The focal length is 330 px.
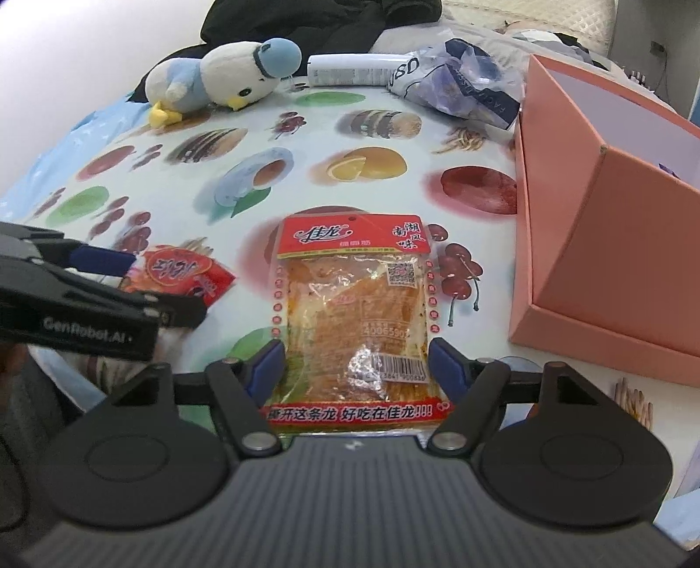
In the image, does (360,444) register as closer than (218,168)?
Yes

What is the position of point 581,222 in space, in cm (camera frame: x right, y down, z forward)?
(8.9, -1.9, 10.4)

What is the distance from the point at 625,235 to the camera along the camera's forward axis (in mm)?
95

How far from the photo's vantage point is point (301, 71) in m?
0.541

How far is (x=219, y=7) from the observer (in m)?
0.525

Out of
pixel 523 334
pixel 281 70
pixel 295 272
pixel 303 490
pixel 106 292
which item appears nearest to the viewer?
pixel 303 490

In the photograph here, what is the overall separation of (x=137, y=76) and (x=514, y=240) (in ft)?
5.360

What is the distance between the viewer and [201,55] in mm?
572

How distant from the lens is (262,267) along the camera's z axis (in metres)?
0.208

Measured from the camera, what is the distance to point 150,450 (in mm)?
46

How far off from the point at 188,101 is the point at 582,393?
546mm

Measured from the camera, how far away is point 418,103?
1.350 feet

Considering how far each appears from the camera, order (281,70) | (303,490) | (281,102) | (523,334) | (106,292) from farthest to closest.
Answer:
(281,102), (281,70), (523,334), (106,292), (303,490)

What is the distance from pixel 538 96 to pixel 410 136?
0.160 m

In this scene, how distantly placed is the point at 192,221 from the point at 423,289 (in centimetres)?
19.3

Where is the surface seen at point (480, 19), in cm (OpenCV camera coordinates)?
(68.9, -137.2, 127.5)

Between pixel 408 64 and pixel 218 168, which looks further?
pixel 408 64

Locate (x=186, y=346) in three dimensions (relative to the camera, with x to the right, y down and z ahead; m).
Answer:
(-0.097, 0.043, 0.166)

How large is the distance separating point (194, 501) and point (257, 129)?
16.40 inches

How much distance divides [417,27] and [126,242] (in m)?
0.690

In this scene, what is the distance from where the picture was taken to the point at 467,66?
0.333m

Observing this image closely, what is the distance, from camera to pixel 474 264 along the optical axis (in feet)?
0.684
